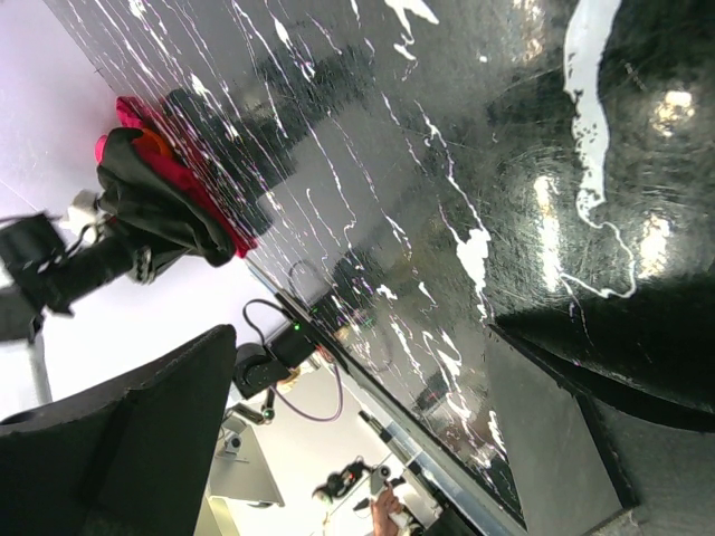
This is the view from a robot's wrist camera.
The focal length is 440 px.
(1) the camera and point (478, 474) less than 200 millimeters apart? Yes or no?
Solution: no
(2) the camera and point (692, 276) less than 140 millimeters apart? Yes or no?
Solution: yes
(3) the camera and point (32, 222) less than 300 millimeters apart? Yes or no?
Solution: no
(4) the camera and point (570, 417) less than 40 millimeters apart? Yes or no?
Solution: no
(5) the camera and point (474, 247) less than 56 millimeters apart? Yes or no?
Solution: no
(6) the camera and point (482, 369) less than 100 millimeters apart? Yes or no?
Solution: no
